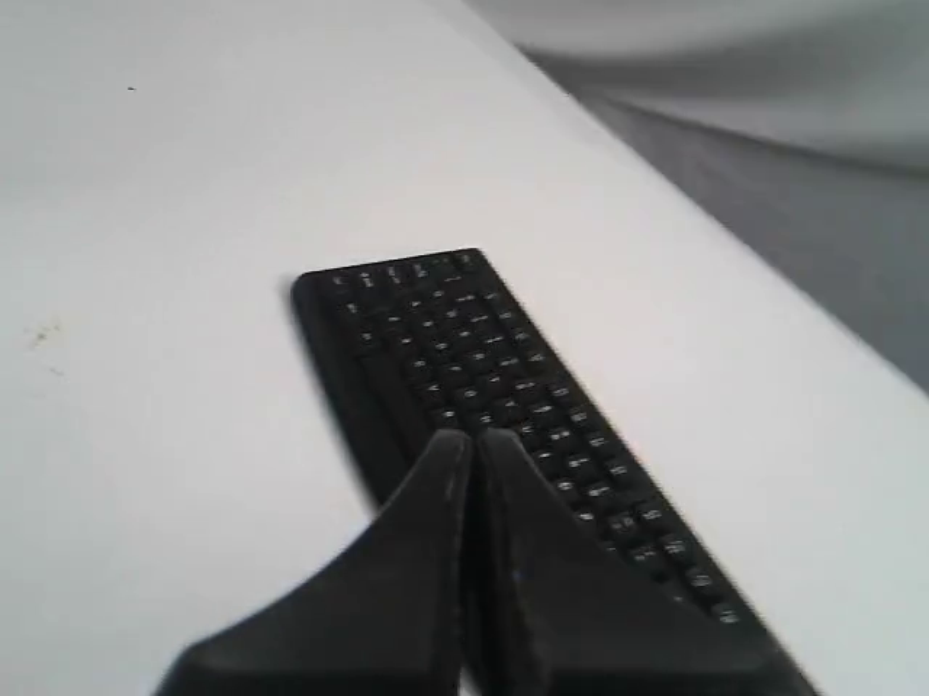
**What about the keyboard at [421, 341], within 20 centimetres of the jaw tips? Yes or no?**
no

